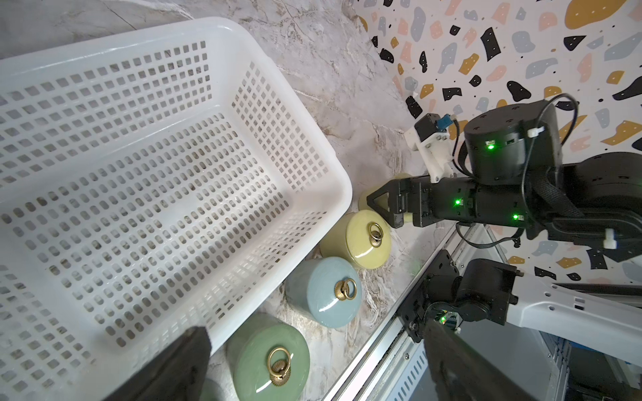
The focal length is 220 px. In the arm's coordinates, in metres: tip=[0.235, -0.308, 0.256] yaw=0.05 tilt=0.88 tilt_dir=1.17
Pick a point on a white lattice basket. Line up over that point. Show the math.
White lattice basket: pixel (174, 34)
Going straight down, the gripper lands at: (249, 304)
Error right in the picture ≈ -0.098 m
Error up in the picture ≈ 0.244 m
Picture right, in the arm's axes = (cos(yaw), sin(yaw)) = (cos(0.05), sin(0.05)) = (0.999, 0.050)
Picture up, in the arm's axes = (-sin(yaw), cos(yaw)) = (-0.050, 0.999)
Move = error right · picture right + error up · picture up = -0.098 · (0.999, 0.050) + 0.244 · (-0.050, 0.999) = (-0.110, 0.239) m
Goal = tip + move = (0.235, -0.308) + (-0.110, 0.239) = (0.125, -0.069) m
Length of the move = √((-0.110)² + 0.239²) = 0.263 m
Lined up before the move (within 0.02 m)? 0.263 ≥ 0.02, so no
